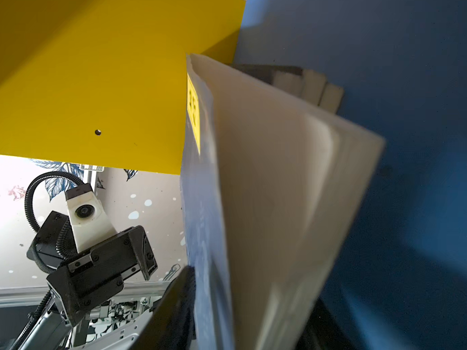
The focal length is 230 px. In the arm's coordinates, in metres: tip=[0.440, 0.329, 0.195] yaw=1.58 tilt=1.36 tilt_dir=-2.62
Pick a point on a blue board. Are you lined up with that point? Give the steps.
Blue board: pixel (461, 122)
Where the gripper would land if it went straight down: (237, 276)
Error right in the picture ≈ 0.078 m
Error up in the picture ≈ 0.029 m
Picture right, in the arm's axes = (cos(yaw), sin(yaw)) = (cos(1.58), sin(1.58)) = (-0.009, 1.000)
Picture up, in the arm's axes = (-sin(yaw), cos(yaw)) = (-1.000, -0.009)
Move = error right × picture right + error up × picture up = 0.078 × (-0.009, 1.000) + 0.029 × (-1.000, -0.009) = (-0.030, 0.078) m
New position = tip + move = (0.440, 0.329) + (-0.030, 0.078) = (0.410, 0.407) m
Length of the move = √((-0.030)² + 0.078²) = 0.084 m
Lined up (within 0.02 m)? 0.084 ≥ 0.02, so no
